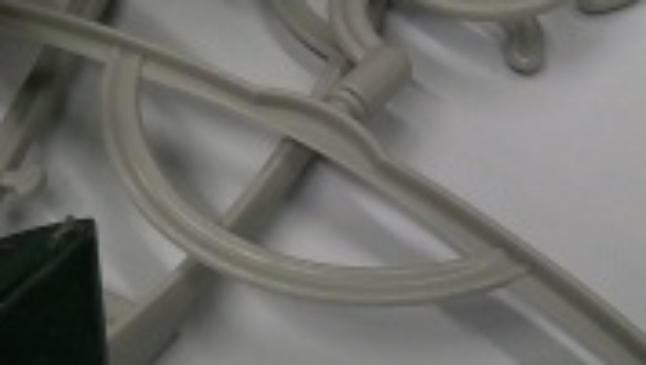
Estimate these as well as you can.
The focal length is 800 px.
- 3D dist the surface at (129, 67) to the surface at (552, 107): 11.7cm
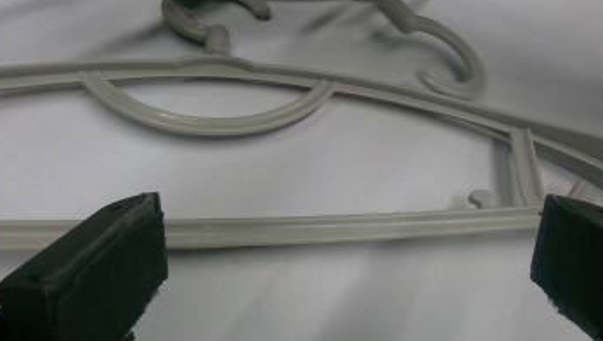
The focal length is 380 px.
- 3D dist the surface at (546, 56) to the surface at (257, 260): 25.5cm
